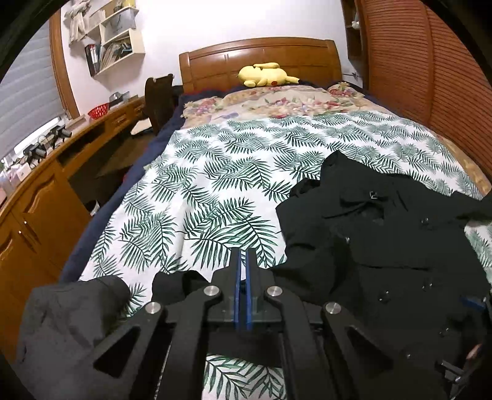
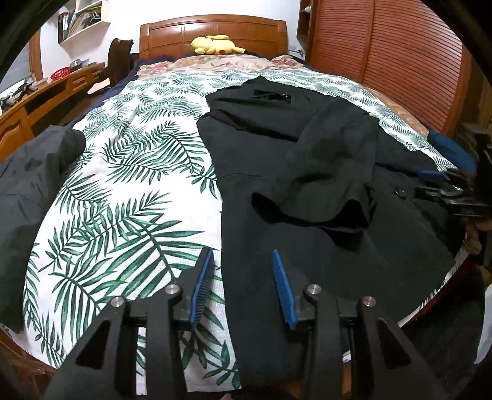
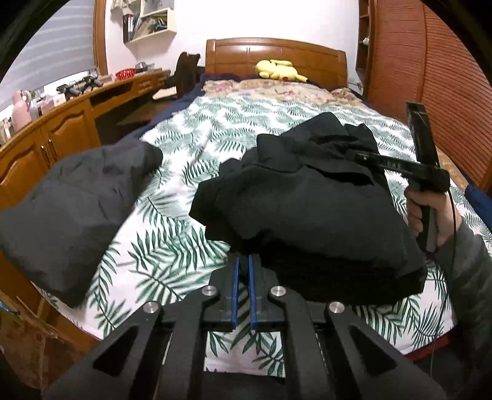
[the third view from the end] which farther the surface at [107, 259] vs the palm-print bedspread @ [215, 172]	The palm-print bedspread @ [215, 172].
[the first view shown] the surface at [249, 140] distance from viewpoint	63.7 centimetres.
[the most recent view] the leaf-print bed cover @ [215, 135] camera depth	52.4 centimetres.
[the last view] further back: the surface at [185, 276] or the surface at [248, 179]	The surface at [185, 276].
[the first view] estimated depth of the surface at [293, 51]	121.7 centimetres.
